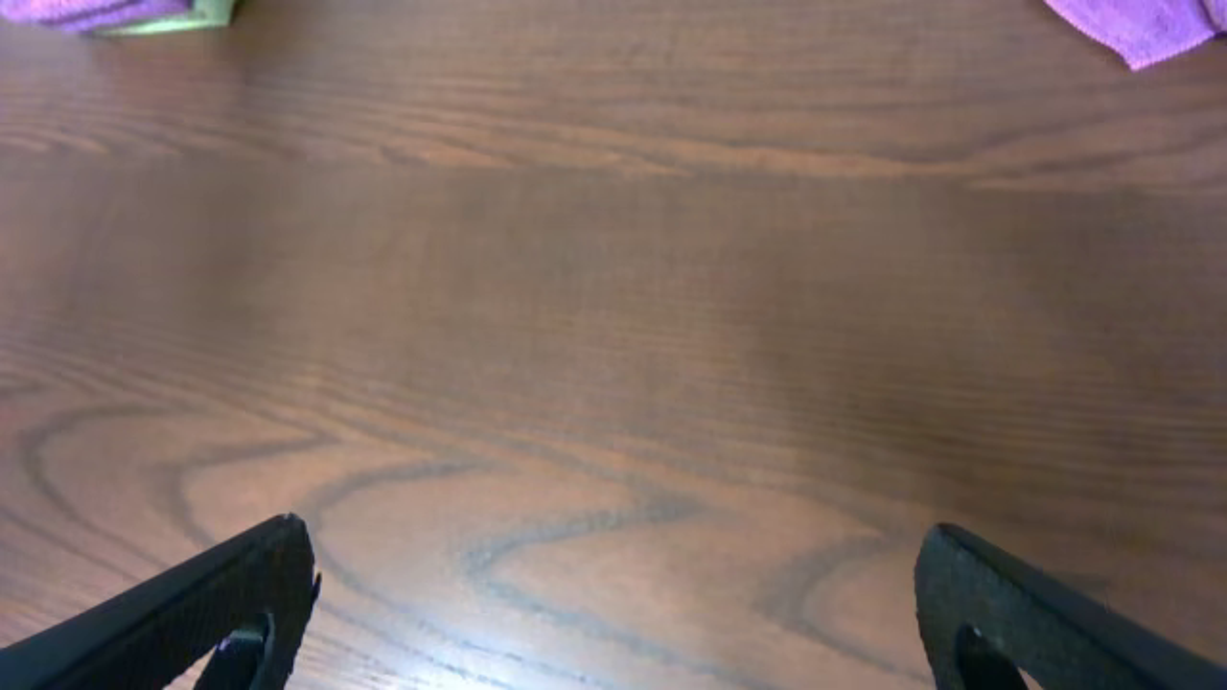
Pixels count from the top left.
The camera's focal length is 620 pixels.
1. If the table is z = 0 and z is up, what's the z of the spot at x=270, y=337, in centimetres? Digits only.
0.0
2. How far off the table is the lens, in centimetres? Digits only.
28.8
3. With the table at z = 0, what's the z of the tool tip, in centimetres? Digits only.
19.0
